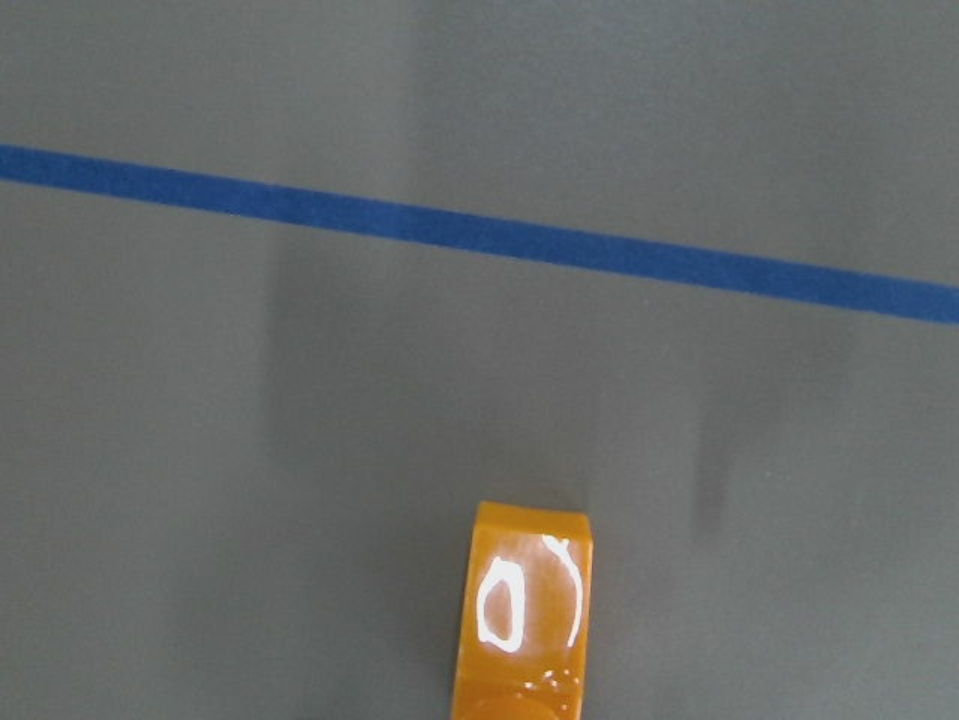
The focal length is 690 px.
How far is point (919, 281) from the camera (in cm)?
18.3
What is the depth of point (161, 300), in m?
0.198
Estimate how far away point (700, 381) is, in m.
0.190
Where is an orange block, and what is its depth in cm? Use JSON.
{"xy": [520, 663], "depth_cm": 16.7}
